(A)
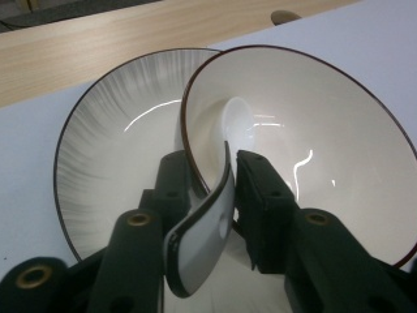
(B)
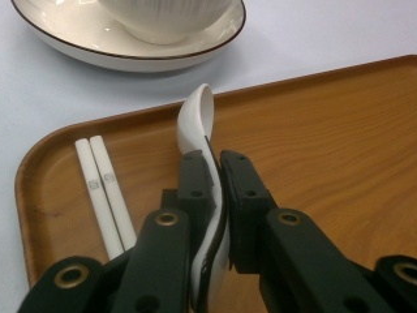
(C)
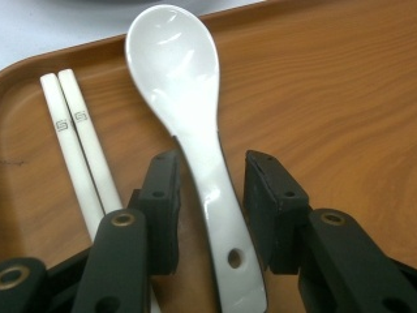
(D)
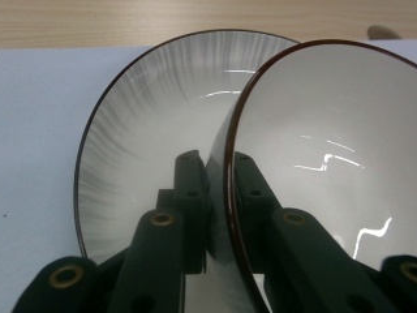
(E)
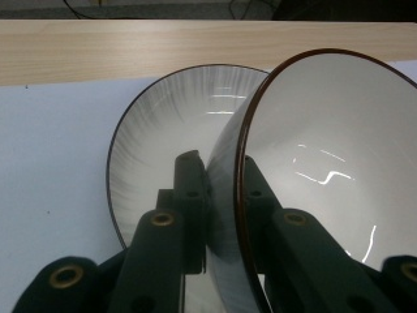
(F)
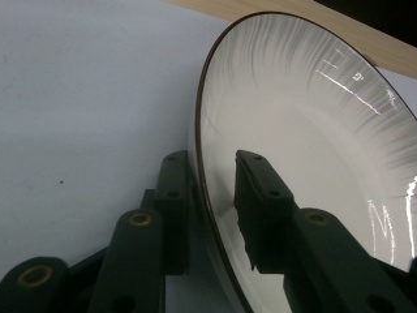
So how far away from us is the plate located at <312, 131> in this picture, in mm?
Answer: It's roughly 170 mm from the lens.
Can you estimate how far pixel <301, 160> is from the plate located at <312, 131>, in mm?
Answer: Roughly 27 mm.
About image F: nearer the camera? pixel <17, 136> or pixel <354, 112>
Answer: Pixel <17, 136>, by the look of it.
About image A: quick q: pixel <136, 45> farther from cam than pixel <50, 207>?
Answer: Yes.
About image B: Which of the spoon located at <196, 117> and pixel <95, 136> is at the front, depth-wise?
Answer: Closer: the spoon located at <196, 117>
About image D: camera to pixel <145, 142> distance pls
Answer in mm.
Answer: I'd say 138 mm.
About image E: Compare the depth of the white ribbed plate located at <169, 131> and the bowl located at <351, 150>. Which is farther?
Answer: The white ribbed plate.
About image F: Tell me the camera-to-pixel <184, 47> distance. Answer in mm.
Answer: It's about 140 mm away.
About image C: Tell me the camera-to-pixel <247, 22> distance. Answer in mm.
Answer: 167 mm, roughly.
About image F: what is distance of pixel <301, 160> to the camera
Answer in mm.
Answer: It's roughly 151 mm from the lens.
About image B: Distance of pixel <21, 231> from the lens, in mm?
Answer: Around 112 mm.
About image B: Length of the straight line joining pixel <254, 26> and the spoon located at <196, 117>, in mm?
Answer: It's about 200 mm.
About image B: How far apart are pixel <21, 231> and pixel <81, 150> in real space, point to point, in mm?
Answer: Best guess: 52 mm.
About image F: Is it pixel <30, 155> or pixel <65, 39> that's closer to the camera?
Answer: Pixel <30, 155>, it seems.
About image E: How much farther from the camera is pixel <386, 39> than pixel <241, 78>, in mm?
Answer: Estimated 217 mm.
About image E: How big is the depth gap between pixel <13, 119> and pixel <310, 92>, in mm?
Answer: That's about 58 mm.
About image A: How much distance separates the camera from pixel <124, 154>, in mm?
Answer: 172 mm or so.
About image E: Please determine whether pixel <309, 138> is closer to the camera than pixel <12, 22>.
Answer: Yes.
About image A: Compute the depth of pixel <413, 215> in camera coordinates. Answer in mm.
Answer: Close to 127 mm.
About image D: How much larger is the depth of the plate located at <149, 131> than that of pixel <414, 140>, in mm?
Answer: Roughly 28 mm farther from the camera.
